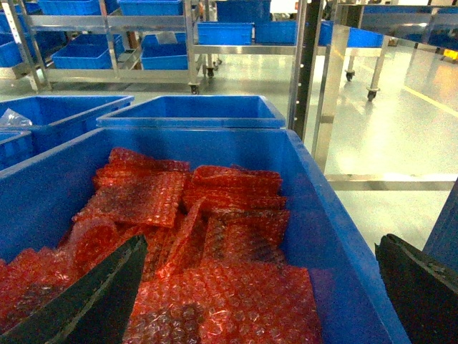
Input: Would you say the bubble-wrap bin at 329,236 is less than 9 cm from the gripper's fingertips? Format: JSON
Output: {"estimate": false}
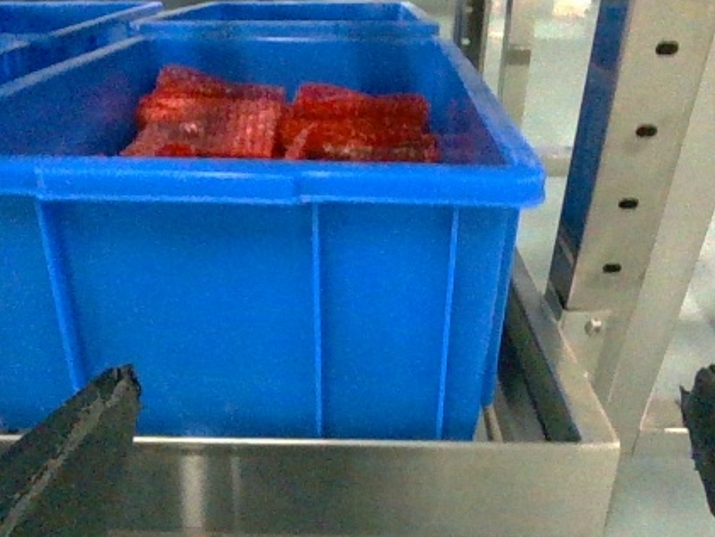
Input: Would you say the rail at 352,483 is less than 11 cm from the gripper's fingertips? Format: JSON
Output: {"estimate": false}
